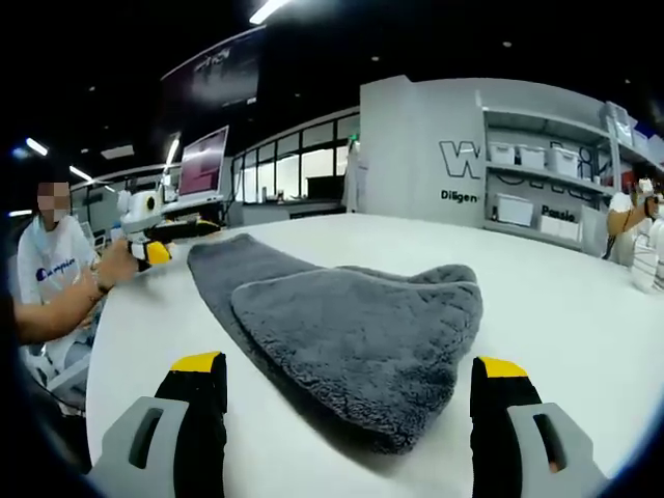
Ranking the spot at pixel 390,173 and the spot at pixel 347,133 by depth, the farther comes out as the spot at pixel 347,133.
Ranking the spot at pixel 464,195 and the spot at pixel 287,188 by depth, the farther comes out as the spot at pixel 287,188.
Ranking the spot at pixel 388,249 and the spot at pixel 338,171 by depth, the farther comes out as the spot at pixel 338,171.
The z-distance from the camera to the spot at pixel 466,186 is 2.2 m.
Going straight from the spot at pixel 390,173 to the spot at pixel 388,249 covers 2.5 m.
